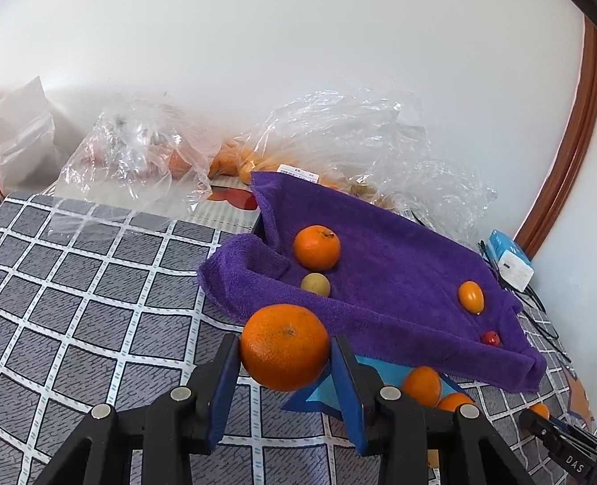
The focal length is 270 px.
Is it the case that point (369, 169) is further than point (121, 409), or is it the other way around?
point (369, 169)

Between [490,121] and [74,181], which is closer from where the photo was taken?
[74,181]

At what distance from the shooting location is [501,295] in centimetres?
28.7

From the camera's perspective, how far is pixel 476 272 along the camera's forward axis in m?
0.347

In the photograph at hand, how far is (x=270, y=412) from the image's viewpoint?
0.437 ft

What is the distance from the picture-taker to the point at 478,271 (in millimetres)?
346

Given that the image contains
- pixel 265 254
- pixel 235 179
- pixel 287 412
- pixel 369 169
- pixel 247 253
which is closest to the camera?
pixel 287 412

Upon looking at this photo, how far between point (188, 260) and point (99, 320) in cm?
8.8

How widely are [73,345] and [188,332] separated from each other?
79 mm

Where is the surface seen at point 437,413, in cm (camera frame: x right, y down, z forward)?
(4.4, 5.1, 6.5)

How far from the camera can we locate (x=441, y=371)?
0.635 ft

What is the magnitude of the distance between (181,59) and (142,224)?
31.7 cm

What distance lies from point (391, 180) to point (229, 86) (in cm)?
29.9

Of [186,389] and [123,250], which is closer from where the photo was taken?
[186,389]

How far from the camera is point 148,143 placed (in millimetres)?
264

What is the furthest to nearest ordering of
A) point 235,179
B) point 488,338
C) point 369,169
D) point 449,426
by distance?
point 369,169, point 235,179, point 488,338, point 449,426

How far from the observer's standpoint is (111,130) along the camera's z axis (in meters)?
0.245

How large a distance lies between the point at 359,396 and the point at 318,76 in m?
0.445

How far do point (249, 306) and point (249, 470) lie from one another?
10.5cm

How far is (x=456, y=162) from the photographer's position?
471mm

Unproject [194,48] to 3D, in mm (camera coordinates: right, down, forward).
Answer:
(-160, -321, 339)

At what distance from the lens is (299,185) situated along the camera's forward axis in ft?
1.093

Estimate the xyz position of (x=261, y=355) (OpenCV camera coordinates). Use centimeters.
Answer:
(-1.4, 4.3, 9.9)
